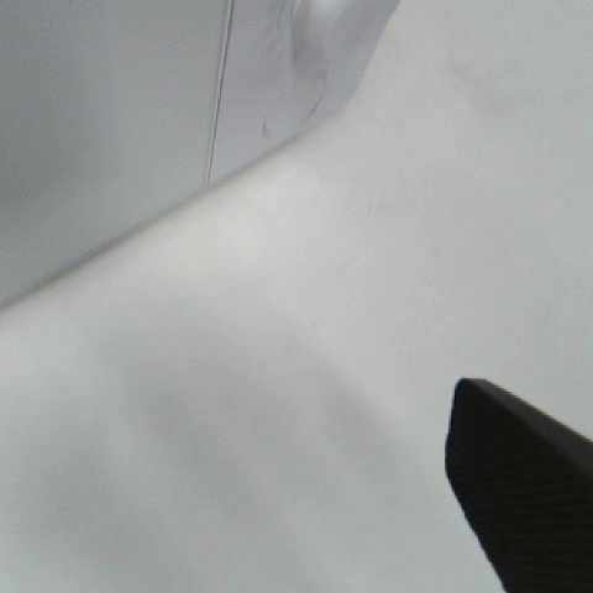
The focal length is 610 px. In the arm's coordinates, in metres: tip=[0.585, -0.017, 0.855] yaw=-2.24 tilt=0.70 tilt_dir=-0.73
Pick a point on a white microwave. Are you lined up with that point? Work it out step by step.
White microwave: at (4, 135)
Spot straight below the gripper: (189, 457)
Gap right in the image ≈ -0.056 m
Gap up in the image ≈ 0.079 m
Image right, in the arm's axes = (cos(yaw), sin(yaw)) = (cos(-2.24), sin(-2.24)) = (-0.620, -0.784)
Image up, in the arm's axes = (-sin(yaw), cos(yaw)) = (0.784, -0.620)
Move = gap right · image right + gap up · image up = -0.056 · (-0.620, -0.784) + 0.079 · (0.784, -0.620) = (0.097, -0.005) m
Target = tip + move = (0.585, -0.017) + (0.097, -0.005) = (0.682, -0.022) m
Distance to move = √(0.097² + (-0.005)²) = 0.097 m
Lined up (within 0.02 m)? 0.097 ≥ 0.02, so no
